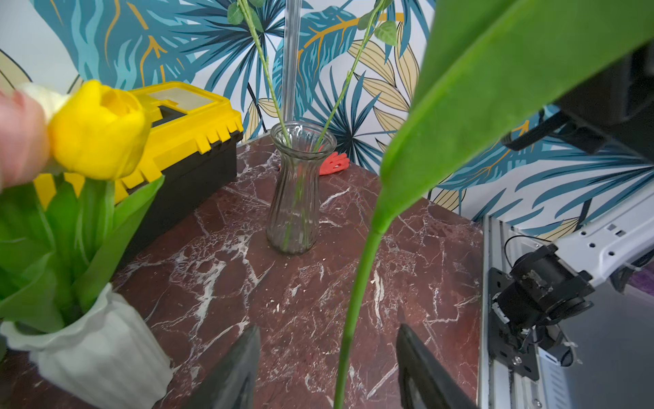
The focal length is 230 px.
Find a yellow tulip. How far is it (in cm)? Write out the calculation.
Location: (98, 130)
Opposite edges: (82, 174), (113, 89)
Apparent size = √((113 - 82)² + (174 - 89)²) = 90 px
Real size ≈ 4.1 cm
Depth = focal length · real size / apparent size = 230 · 4.1 / 90 = 10.5 cm
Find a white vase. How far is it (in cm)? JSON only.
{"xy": [105, 360], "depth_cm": 17.9}
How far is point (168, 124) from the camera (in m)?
0.357
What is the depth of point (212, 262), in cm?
40.6
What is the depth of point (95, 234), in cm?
14.6
